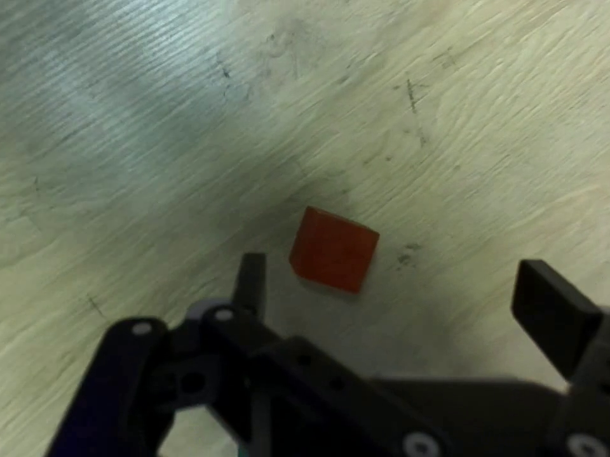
Q: Point to the orange block, then give the depth in centimetres. If it isn't there, say None.
A: (335,250), 30.2 cm
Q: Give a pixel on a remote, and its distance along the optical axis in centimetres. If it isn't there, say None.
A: None
